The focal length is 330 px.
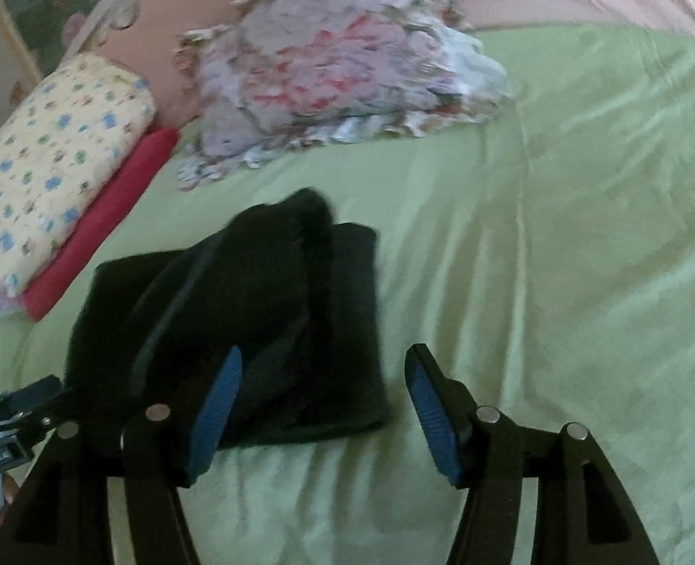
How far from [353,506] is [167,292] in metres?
0.157

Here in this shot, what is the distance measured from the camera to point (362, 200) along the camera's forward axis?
0.892ft

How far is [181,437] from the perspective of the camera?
0.216ft

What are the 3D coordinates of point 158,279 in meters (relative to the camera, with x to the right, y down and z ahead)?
(-0.119, 0.000, 0.182)

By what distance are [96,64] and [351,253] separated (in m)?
0.736

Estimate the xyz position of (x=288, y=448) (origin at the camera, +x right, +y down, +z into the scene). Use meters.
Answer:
(-0.032, 0.096, 0.168)

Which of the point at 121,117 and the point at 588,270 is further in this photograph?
the point at 121,117

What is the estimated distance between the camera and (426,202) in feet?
0.811

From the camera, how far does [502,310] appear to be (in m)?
0.164

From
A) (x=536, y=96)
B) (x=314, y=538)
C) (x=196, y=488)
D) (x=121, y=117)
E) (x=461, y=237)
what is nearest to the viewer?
(x=314, y=538)

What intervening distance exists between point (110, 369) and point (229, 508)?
118 millimetres

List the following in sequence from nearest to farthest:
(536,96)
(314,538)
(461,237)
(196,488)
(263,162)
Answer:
(314,538) → (196,488) → (461,237) → (536,96) → (263,162)

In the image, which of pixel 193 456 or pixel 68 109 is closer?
pixel 193 456

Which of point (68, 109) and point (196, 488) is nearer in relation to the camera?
point (196, 488)

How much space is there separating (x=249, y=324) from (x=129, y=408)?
0.102m

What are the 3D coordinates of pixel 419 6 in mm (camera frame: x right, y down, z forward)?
(87, -299, 259)

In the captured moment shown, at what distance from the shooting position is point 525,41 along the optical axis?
27.2 centimetres

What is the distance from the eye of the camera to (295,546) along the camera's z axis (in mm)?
128

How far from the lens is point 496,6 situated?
26.7cm

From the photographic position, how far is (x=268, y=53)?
1.043 ft

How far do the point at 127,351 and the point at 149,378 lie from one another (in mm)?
34

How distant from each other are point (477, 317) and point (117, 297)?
244 millimetres

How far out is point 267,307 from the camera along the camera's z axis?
5.81 inches
